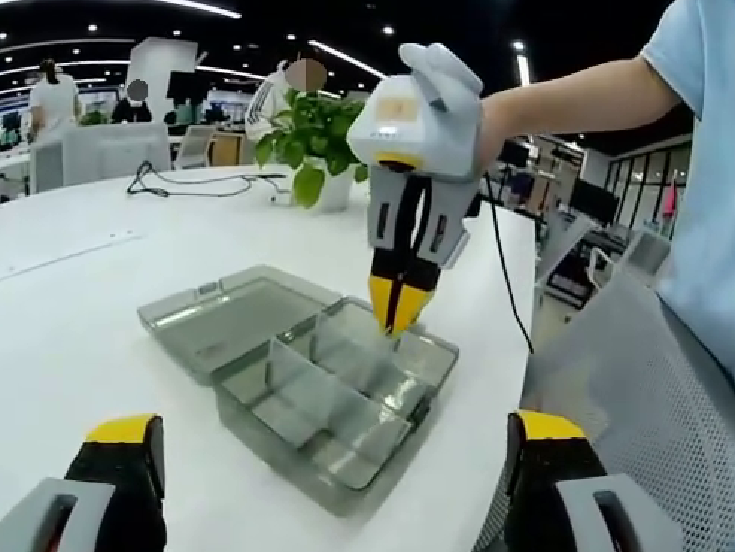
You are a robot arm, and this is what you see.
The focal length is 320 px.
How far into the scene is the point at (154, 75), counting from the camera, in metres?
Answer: Roughly 3.421 metres.
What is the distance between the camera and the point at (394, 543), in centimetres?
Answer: Roughly 13.3 centimetres.
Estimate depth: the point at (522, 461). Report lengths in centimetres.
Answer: Roughly 7.5 centimetres.
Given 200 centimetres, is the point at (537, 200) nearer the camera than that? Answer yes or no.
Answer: No.
